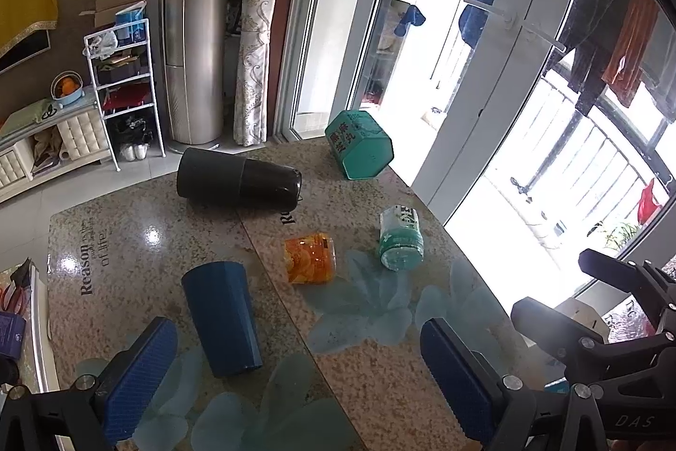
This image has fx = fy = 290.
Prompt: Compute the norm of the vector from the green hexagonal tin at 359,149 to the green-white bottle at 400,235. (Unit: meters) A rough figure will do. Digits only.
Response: 0.17

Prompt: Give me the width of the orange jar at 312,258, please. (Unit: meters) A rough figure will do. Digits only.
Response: 0.06

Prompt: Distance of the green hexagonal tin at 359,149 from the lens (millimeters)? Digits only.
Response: 468

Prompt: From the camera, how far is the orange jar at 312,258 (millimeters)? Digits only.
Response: 343

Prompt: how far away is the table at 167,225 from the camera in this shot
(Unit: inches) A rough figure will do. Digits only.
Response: 16

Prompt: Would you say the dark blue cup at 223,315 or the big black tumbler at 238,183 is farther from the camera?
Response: big black tumbler

